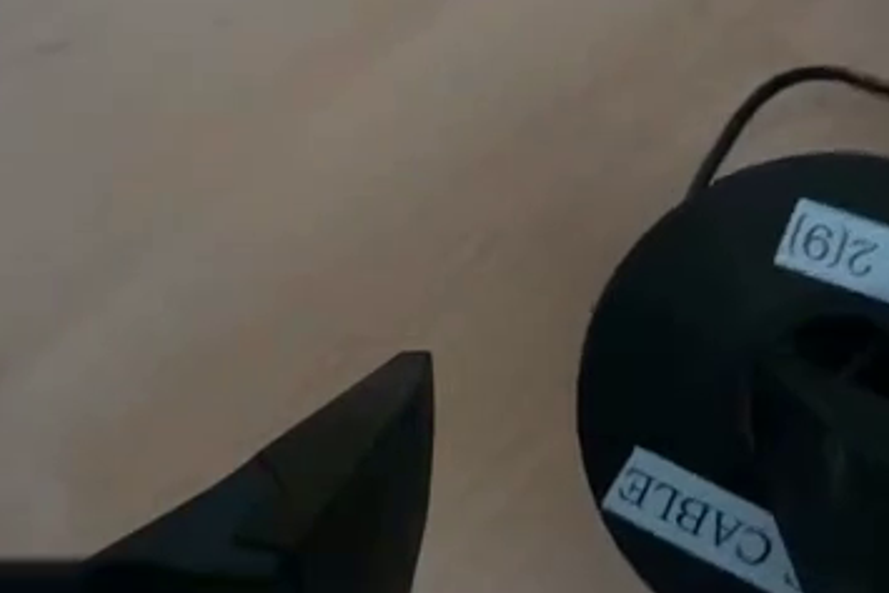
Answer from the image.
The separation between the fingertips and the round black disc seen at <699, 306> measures 1.8 centimeters.
